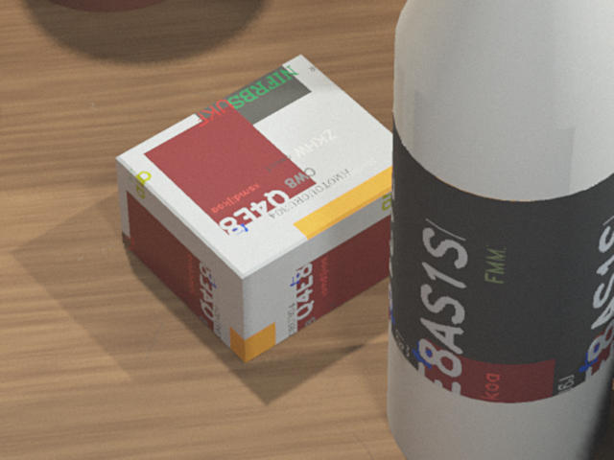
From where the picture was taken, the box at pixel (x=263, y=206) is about 30.2 inches away.
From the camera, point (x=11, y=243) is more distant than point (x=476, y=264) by 5.1 inches.
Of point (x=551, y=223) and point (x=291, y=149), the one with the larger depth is point (x=291, y=149).
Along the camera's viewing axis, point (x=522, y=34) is 24.9 inches out.
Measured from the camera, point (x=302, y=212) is 30.1 inches away.
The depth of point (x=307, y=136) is 30.9 inches.
